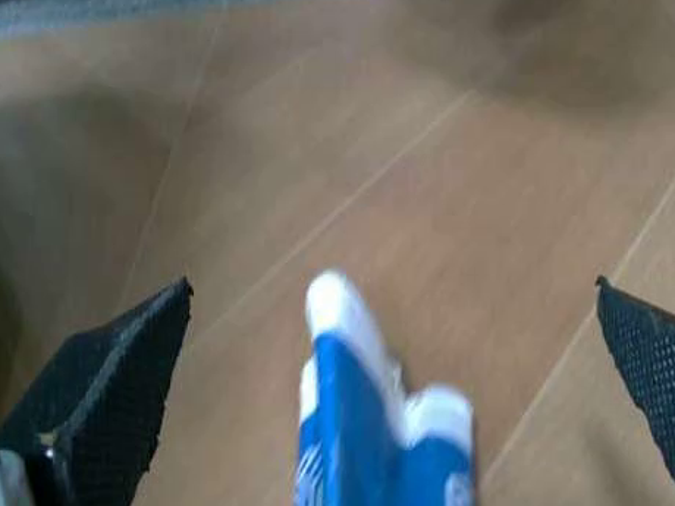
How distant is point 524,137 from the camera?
1.008 feet

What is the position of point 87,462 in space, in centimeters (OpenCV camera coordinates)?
(-3.9, 2.5, 7.3)

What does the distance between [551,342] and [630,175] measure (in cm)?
11.3

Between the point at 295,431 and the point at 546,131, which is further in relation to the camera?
the point at 546,131

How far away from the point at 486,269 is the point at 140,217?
0.214 metres

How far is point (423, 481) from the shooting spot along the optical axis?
161 millimetres

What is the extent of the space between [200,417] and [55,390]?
0.144m

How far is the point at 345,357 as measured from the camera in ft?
0.517

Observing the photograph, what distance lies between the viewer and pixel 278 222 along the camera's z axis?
28.8 cm

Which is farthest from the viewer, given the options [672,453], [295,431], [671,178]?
[671,178]

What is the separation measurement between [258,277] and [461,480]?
142mm

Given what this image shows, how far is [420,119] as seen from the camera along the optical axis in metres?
0.332

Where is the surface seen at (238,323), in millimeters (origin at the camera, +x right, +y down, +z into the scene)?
(-52, 28, 246)

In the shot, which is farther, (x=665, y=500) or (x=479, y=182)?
(x=479, y=182)

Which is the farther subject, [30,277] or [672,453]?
[30,277]

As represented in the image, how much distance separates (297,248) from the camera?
27.2cm

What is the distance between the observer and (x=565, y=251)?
0.811 ft

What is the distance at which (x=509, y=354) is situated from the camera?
0.708 ft

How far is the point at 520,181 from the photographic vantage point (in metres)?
0.283

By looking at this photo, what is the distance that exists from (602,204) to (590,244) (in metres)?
0.027

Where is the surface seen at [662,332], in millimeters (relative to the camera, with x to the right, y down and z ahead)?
(65, 12, 93)

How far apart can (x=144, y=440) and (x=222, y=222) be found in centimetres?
21.0

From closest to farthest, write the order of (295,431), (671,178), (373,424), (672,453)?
1. (672,453)
2. (373,424)
3. (295,431)
4. (671,178)
